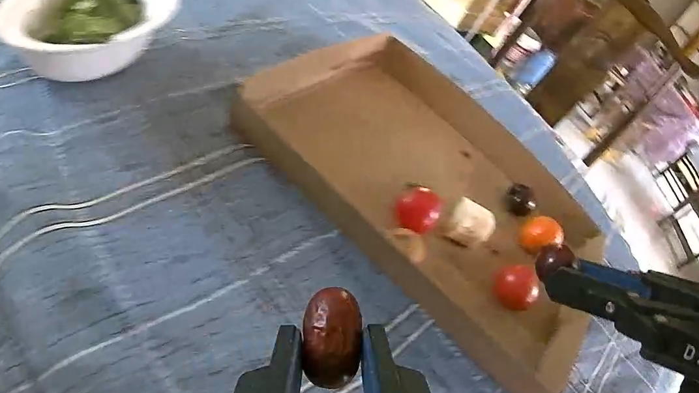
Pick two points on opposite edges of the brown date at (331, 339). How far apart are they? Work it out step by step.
Actual size ≈ 3.1 cm
Opposite edges: (330, 388), (333, 287)
Apparent size = √((333 - 330)² + (388 - 287)²) = 101 px
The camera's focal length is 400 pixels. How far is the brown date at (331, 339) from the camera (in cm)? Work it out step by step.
Distance from the camera = focal length · actual size / apparent size = 400 · 3.1 / 101 = 12.3 cm
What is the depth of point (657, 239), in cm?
222.7
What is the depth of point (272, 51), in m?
0.348
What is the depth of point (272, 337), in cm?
21.3
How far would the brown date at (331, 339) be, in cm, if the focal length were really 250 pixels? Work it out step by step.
Distance from the camera = focal length · actual size / apparent size = 250 · 3.1 / 101 = 7.7 cm
